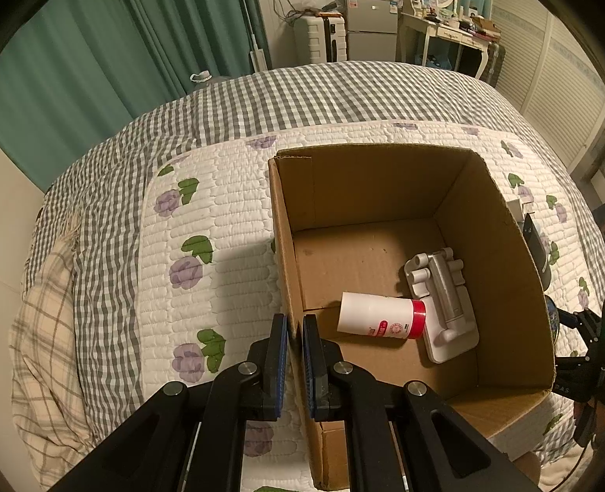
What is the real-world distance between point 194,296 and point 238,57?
7.035 ft

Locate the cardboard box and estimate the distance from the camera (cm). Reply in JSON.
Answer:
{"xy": [494, 242], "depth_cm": 16.0}

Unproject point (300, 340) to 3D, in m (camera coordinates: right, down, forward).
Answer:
(-0.001, 0.047, 0.115)

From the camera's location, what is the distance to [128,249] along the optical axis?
11.37 inches

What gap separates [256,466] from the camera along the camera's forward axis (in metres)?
0.157

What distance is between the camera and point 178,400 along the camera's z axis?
0.056 metres

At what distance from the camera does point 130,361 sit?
0.749 ft

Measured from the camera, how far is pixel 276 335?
0.096 meters

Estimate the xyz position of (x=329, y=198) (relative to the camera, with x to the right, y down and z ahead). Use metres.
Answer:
(0.024, -0.043, 0.215)

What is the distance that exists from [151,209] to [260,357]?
29.6cm

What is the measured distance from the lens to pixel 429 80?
1.325 ft

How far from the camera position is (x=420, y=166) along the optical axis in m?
0.187

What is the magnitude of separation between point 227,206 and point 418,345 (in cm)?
25.7

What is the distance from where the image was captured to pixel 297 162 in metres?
0.177

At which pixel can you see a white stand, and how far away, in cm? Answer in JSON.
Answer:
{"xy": [445, 306], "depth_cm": 19.4}

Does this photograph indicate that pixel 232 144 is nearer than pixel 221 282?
No

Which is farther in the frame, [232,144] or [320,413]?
[232,144]

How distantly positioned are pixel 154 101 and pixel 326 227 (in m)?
1.813

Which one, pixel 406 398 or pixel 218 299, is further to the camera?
pixel 218 299
